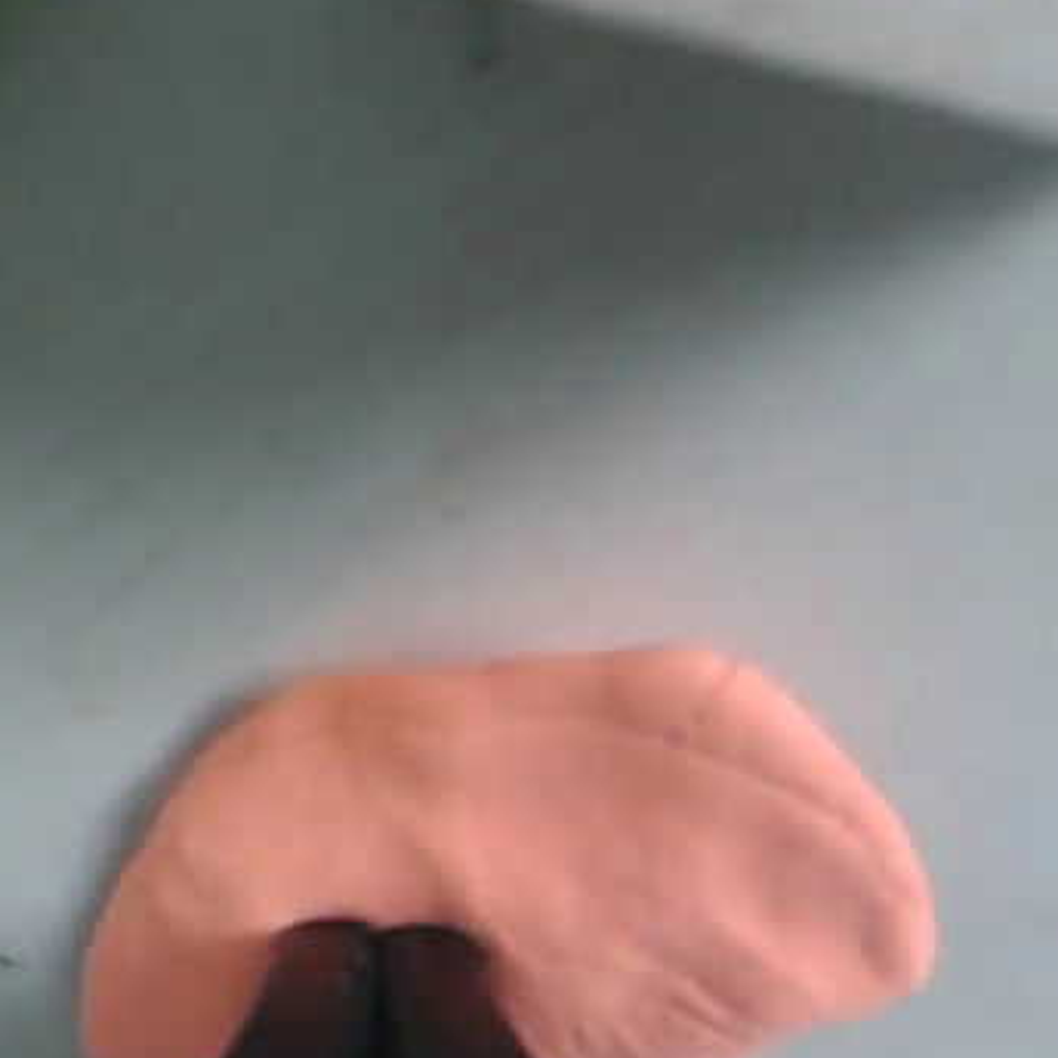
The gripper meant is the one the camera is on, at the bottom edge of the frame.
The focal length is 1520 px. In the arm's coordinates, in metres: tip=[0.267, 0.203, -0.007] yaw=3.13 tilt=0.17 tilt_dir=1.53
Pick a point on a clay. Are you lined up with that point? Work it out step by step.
Clay: at (686, 889)
Going straight down, the gripper lands at: (380, 946)
Gap right in the image ≈ 0.022 m
Gap up in the image ≈ 0.017 m
Image right, in the arm's axes = (cos(yaw), sin(yaw)) = (cos(3.13), sin(3.13)) = (-1.000, 0.012)
Image up, in the arm's axes = (-sin(yaw), cos(yaw)) = (-0.012, -1.000)
Move = gap right × image right + gap up × image up = 0.022 × (-1.000, 0.012) + 0.017 × (-0.012, -1.000) = (-0.022, -0.017) m
New position = tip + move = (0.267, 0.203) + (-0.022, -0.017) = (0.245, 0.186) m
Length of the move = √((-0.022)² + (-0.017)²) = 0.028 m
Lined up (within 0.02 m)? 0.028 ≥ 0.02, so no
